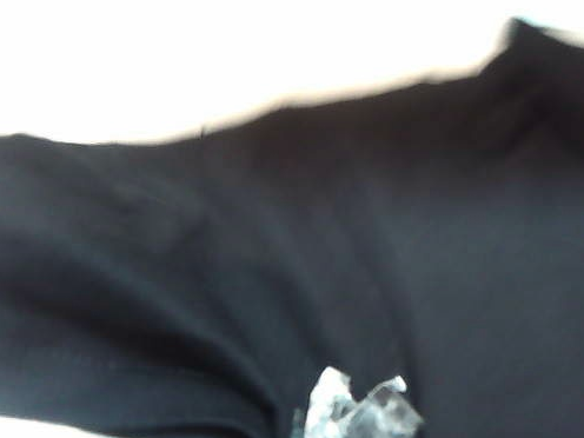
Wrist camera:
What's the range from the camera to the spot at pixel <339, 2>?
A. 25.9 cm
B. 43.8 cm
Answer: A
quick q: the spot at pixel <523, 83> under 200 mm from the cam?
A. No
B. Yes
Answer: A
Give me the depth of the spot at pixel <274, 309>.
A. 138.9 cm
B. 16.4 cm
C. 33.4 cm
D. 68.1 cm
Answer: B
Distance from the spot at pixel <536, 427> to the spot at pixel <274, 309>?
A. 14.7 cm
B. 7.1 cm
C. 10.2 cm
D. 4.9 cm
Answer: C
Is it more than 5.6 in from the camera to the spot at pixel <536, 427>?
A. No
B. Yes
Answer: B
